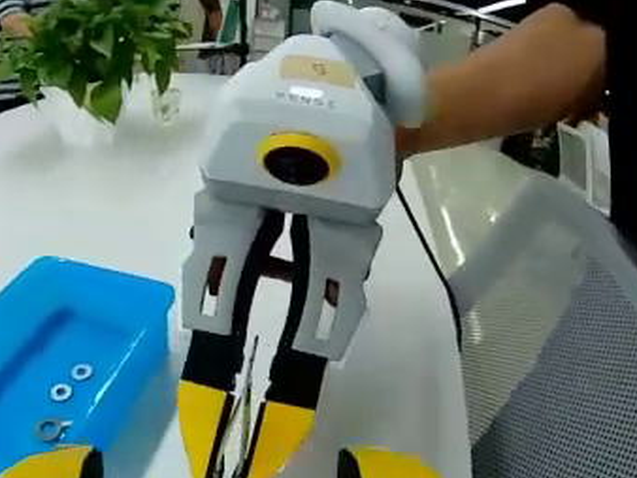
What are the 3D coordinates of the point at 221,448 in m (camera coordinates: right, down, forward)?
(-0.036, 0.086, 0.144)

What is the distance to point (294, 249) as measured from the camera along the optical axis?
184mm

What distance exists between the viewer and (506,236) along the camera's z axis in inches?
15.39

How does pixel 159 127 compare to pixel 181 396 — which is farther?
pixel 159 127

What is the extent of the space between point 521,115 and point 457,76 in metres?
0.058

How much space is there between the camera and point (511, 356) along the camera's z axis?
1.047ft

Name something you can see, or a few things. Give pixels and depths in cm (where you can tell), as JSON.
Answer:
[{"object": "thin metal tweezers", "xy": [244, 426]}, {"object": "container", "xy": [12, 354], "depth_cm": 21.7}]

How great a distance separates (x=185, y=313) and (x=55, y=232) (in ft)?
1.084

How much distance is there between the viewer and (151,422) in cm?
21.5

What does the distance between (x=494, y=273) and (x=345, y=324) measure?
0.949 ft

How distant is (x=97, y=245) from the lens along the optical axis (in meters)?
0.372

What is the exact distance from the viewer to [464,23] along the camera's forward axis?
213.19 inches

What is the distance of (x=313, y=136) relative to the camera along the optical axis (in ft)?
0.404

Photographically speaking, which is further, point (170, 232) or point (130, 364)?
point (170, 232)

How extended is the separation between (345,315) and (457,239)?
2.526 m

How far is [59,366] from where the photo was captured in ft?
0.746

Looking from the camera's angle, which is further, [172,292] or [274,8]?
[274,8]

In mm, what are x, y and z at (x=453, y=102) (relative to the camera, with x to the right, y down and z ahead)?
(91, -88, 240)
